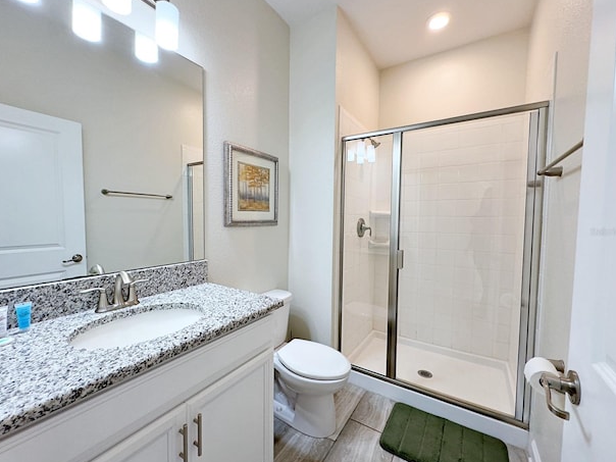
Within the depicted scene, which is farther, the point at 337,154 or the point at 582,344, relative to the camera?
the point at 337,154

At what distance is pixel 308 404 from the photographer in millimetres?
1496

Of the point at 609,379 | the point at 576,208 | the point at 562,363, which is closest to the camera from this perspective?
the point at 609,379

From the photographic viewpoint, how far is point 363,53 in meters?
2.25

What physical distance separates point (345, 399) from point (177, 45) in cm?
229

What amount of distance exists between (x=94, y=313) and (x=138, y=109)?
89 cm

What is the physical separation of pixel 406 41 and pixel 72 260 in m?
2.66

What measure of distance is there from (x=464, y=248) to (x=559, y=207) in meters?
1.13

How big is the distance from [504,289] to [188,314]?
7.38 feet

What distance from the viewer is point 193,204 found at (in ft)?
4.65

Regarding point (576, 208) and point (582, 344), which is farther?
point (576, 208)

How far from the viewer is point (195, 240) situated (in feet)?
4.70

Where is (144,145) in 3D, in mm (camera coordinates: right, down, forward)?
(-763, -398, 1219)

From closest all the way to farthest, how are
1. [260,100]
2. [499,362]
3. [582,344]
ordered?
1. [582,344]
2. [260,100]
3. [499,362]

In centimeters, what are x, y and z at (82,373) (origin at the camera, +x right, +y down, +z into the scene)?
(-53, 33, 61)

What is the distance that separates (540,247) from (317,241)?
4.17ft

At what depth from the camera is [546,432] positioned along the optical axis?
3.81ft

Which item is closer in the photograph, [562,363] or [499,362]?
[562,363]

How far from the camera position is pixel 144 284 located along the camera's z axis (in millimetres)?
1196

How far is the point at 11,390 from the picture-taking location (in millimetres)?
545

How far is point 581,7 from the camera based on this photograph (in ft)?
3.12

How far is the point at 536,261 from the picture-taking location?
1.45m

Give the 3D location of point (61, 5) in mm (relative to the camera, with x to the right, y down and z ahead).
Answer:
(-897, -819, 948)
